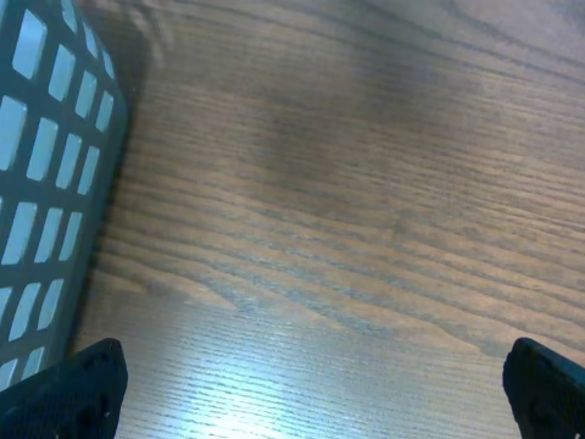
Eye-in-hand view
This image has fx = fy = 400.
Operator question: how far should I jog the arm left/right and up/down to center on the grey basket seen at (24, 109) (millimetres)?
left 110, up 45
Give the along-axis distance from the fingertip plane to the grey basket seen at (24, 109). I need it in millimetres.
82
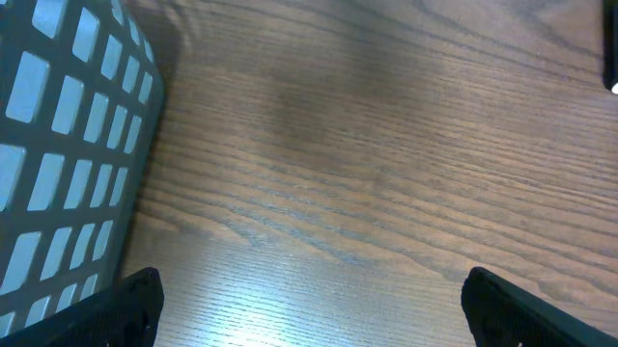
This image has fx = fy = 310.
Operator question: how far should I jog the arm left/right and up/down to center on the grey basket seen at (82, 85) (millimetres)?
left 110, up 45
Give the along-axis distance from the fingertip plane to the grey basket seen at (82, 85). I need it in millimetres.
82
